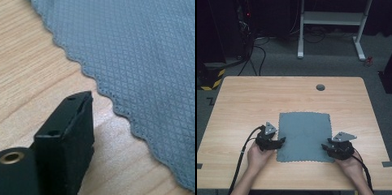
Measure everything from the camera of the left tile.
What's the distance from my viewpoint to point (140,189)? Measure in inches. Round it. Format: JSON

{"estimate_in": 4}

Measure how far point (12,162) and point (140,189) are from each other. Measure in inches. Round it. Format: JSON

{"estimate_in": 2}

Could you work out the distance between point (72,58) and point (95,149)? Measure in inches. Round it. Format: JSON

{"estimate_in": 2}

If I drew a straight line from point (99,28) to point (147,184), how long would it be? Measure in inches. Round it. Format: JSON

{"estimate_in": 3}

